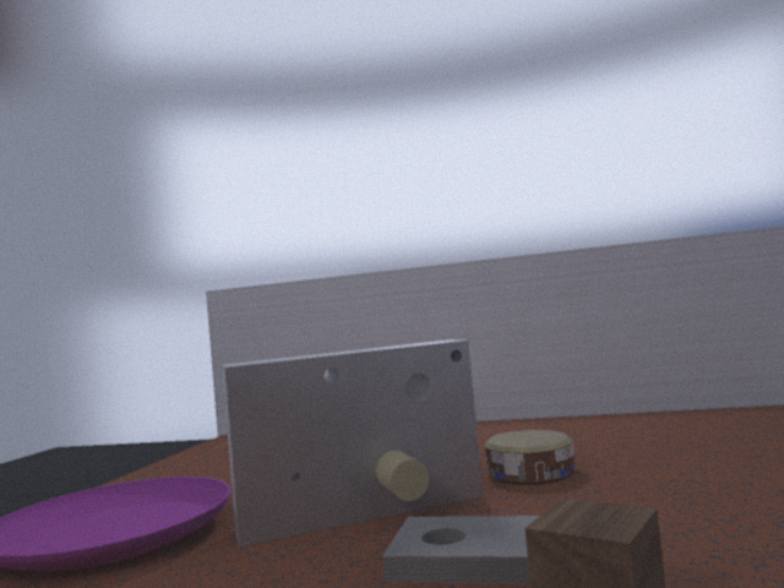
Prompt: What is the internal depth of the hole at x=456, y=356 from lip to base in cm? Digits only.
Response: 1.6

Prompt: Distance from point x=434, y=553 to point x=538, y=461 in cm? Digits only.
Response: 20.5

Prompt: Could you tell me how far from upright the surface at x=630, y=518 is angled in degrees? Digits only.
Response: 90

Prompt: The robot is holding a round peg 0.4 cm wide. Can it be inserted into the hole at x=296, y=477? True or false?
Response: True

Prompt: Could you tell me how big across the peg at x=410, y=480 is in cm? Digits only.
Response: 3.2

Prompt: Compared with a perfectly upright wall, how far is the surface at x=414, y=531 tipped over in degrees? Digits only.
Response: 90

